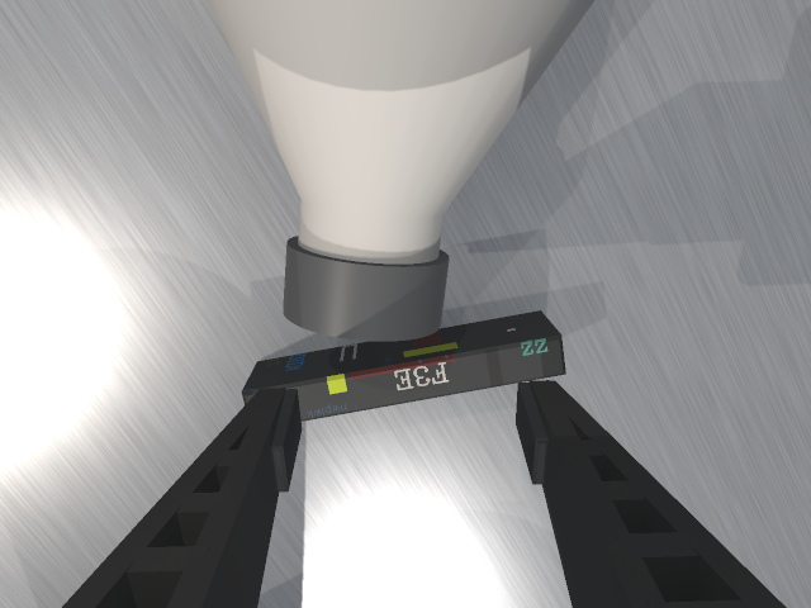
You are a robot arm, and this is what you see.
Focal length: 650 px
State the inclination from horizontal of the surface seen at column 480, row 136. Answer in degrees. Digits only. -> 57
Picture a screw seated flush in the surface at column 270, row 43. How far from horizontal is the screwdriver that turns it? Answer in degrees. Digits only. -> 41
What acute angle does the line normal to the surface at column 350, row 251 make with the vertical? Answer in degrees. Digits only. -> 13
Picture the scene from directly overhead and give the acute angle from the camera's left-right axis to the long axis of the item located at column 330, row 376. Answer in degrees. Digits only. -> 10
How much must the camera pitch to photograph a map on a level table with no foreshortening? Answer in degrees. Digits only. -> 16
